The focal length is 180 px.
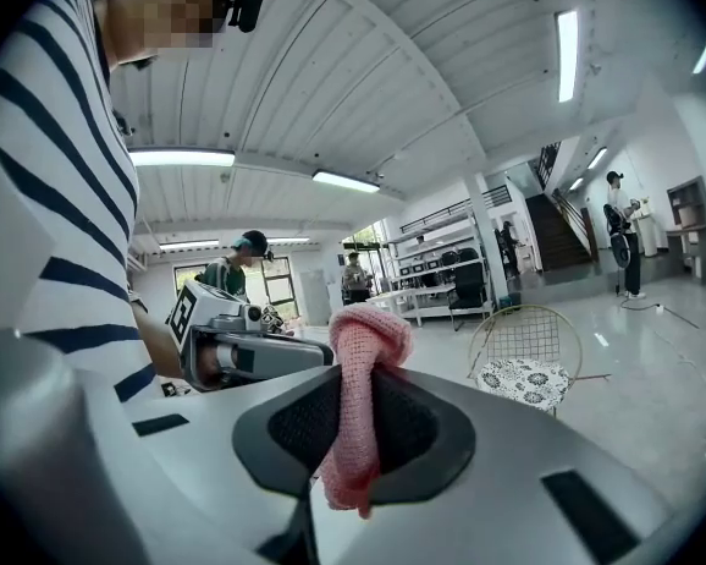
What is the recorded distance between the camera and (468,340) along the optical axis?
2160mm

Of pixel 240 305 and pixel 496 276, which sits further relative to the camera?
pixel 496 276

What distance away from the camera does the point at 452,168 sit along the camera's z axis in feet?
9.704

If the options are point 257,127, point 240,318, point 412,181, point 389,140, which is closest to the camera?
point 240,318

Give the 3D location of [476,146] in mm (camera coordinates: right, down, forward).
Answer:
(1929, -2108, 2113)

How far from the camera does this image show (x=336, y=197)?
11.460 ft

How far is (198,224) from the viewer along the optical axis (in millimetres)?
2864

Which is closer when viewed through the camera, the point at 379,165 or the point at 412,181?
the point at 379,165

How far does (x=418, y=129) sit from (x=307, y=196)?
2.193 metres

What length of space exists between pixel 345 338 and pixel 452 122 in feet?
10.034

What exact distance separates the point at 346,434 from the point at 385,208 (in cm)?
470.0

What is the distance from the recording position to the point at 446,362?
1.842 m

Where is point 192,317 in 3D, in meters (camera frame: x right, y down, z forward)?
(-0.160, 0.036, 0.150)

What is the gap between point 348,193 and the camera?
3.433 m

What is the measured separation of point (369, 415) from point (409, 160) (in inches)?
135.06

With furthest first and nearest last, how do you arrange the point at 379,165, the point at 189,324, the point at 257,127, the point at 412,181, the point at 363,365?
the point at 412,181 > the point at 379,165 > the point at 257,127 > the point at 189,324 > the point at 363,365

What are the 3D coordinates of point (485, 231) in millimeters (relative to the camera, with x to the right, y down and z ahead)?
(2359, -885, 2780)

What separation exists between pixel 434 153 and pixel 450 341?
2956mm

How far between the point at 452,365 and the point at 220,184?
381.5cm

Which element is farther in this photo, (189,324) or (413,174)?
(413,174)

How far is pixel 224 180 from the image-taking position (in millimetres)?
2117

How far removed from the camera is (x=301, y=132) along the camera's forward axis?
1.734 m

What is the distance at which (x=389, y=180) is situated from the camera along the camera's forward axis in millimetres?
3200
